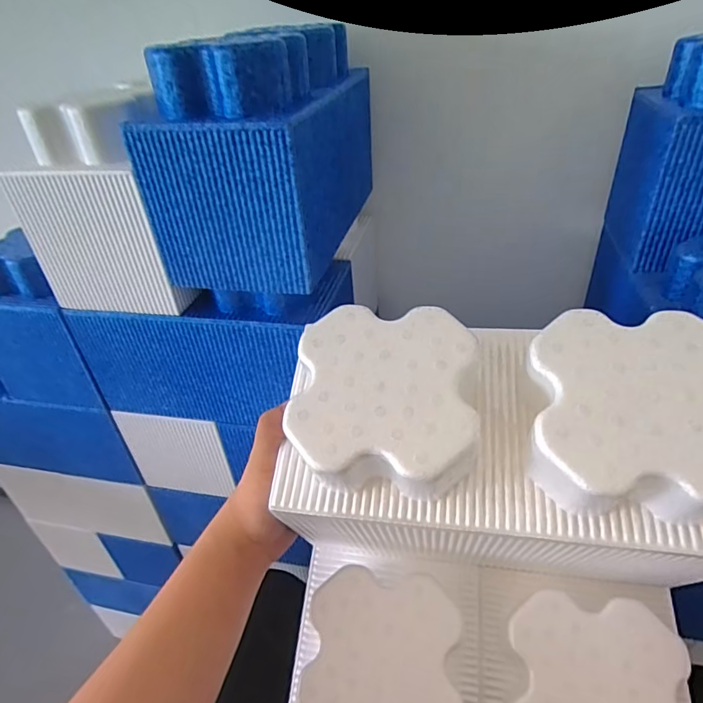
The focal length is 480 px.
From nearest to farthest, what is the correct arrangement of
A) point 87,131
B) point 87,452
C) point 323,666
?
point 323,666 < point 87,131 < point 87,452

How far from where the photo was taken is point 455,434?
0.897 feet

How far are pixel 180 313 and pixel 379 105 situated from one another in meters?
0.372

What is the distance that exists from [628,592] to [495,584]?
112mm

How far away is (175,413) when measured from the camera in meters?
0.602

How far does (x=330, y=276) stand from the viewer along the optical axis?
1.766ft

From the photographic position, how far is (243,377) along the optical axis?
53.6 cm

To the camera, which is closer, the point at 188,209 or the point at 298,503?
the point at 298,503

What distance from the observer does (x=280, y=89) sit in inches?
15.07

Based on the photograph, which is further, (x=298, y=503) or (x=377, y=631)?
(x=377, y=631)

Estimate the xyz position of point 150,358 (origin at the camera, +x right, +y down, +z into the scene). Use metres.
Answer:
(-0.234, 0.008, 0.553)

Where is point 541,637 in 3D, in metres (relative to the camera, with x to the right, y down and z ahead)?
(0.137, 0.206, 0.343)

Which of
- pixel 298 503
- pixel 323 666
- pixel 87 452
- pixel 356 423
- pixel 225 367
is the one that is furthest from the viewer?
pixel 87 452

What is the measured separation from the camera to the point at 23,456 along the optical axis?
736 millimetres

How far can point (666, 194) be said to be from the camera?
0.455 metres

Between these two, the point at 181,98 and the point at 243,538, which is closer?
the point at 243,538

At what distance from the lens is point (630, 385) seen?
0.274 meters

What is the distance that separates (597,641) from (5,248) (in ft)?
2.293

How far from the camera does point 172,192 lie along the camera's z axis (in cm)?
42.0

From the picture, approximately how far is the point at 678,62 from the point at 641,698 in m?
0.548

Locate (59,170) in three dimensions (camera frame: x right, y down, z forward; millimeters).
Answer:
(-275, -171, 448)

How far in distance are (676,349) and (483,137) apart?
46.9 centimetres

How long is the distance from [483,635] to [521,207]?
0.544m
